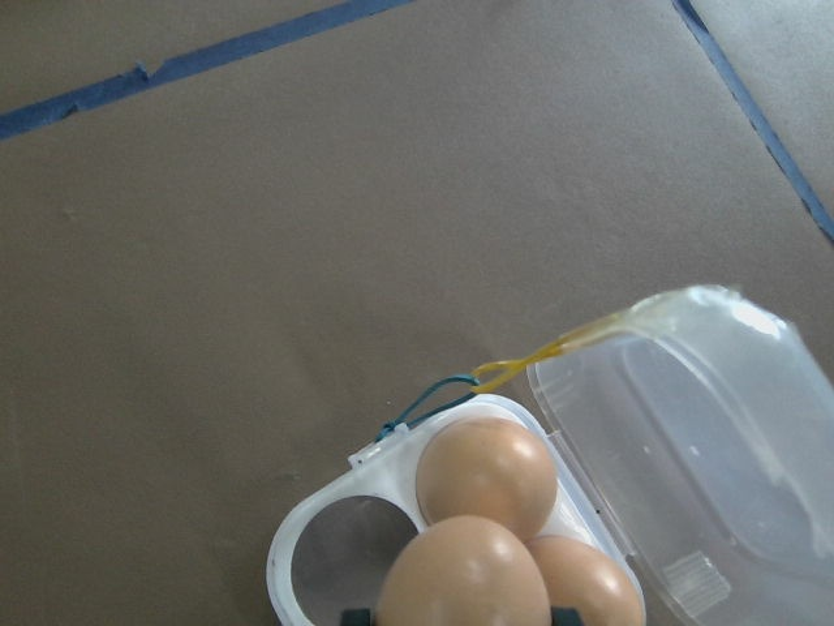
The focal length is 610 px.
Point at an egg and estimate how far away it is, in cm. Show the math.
Position in the image: (464, 573)
Opposite edges: (388, 571), (538, 571)
Size in pixels = 538 - 388 = 150 px
True size ≈ 3.8 cm
Distance = focal length * true size / size in pixels = 610 * 3.8 / 150 = 15.5 cm
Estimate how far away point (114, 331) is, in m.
0.22
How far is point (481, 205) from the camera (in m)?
0.27
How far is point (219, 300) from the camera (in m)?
0.23
